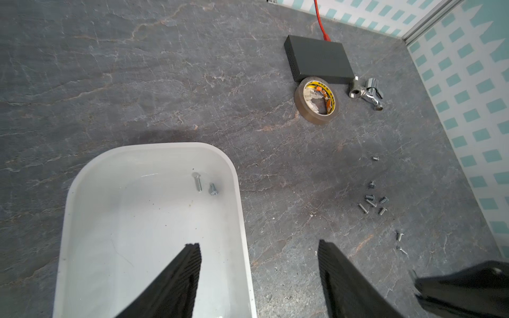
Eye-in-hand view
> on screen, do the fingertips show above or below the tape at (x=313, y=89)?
below
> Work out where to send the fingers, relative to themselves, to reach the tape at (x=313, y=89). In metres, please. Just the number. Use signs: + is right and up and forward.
(0.126, 0.031, 0.346)
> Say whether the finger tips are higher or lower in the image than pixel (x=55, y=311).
higher
